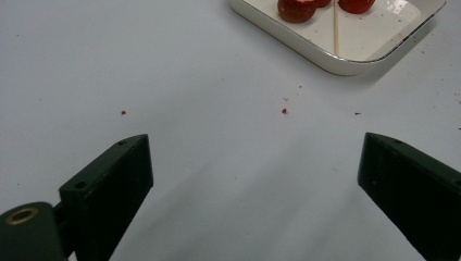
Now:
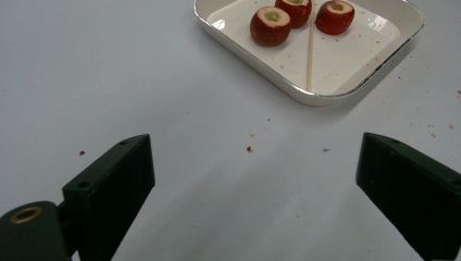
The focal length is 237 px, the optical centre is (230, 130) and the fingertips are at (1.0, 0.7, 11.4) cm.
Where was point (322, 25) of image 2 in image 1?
[346, 4]
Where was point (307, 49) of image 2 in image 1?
[333, 25]
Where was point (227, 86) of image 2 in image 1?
[258, 57]
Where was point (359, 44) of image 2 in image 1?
[382, 22]
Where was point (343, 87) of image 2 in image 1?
[370, 58]
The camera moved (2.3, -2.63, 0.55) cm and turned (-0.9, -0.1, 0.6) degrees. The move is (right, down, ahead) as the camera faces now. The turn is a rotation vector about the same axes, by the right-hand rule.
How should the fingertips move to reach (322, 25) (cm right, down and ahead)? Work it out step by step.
Same point in image 1: (346, 4)
Lens distortion: small
With the camera's turn undone = (346, 4) rotated by (0.9, 0.1, -0.6) degrees = (346, -2)
Parallax in y = -2 - 25 = -27 px
Pixels from centre = -2 - 130 = -132 px
Depth = (focal length · move down - pixels from centre · move ahead) / parallax = (237 · (-2.63) - (-132) · 0.55) / (-27) = (-623.31 - (-72.6)) / (-27) = -550.71 / (-27) = 20.4 cm
Right of the camera = (x - centre x) · depth / focal length = (322 - 230) · 20.4 / 237 = 7.9 cm
Down from the camera = (y - centre y) · depth / focal length = (25 - 130) · 20.4 / 237 = -9.0 cm
From the fingertips = (right, down, depth) - fingertips = (7.9, -9.0, 20.4) - (1.0, 0.7, 11.4) = (6.9, -9.7, 9.0) cm
Would the fingertips close on that exact spot? no
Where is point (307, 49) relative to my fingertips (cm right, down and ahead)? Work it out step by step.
Same point in image 1: (333, 25)
Lens distortion: small
With the camera's turn undone = (333, 25) rotated by (0.9, 0.1, -0.6) degrees = (333, 19)
Parallax in y = 19 - 49 = -30 px
Pixels from centre = 19 - 130 = -111 px
Depth = (focal length · move down - pixels from centre · move ahead) / parallax = (237 · (-2.63) - (-111) · 0.55) / (-30) = (-623.31 - (-61.05)) / (-30) = -562.26 / (-30) = 18.7 cm
Right of the camera = (x - centre x) · depth / focal length = (307 - 230) · 18.7 / 237 = 6.1 cm
Down from the camera = (y - centre y) · depth / focal length = (49 - 130) · 18.7 / 237 = -6.4 cm
From the fingertips = (right, down, depth) - fingertips = (6.1, -6.4, 18.7) - (1.0, 0.7, 11.4) = (5.1, -7.1, 7.3) cm
Would the fingertips close on that exact spot? no
